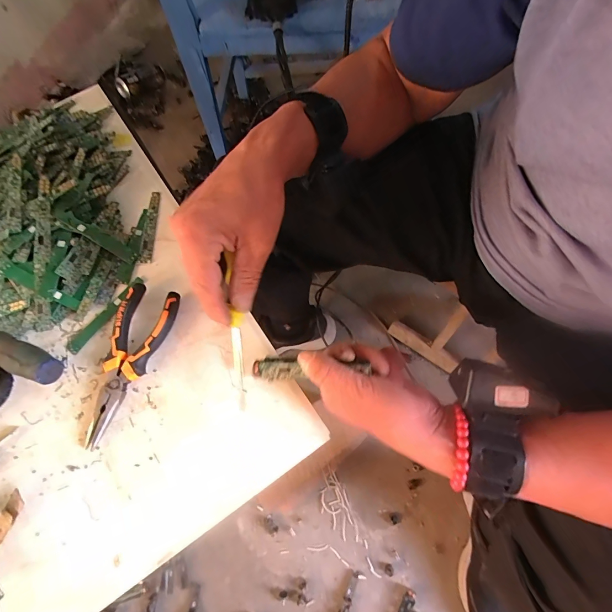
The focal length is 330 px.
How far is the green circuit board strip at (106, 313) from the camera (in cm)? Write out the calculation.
Edge pixels: (140, 278), (68, 351)
Physical size across the line of sight ~ 11.0 cm
Apparent size = sqrt((140 - 68)**2 + (351 - 278)**2) = 103 px
Distance from the camera = focal length * physical size / apparent size = 330 * 11.0 / 103 = 35.2 cm
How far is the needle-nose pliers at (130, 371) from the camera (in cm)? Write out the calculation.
Edge pixels: (146, 288), (85, 441)
Physical size across the line of sight ~ 16.0 cm
Apparent size = sqrt((146 - 85)**2 + (441 - 288)**2) = 165 px
Distance from the camera = focal length * physical size / apparent size = 330 * 16.0 / 165 = 32.0 cm
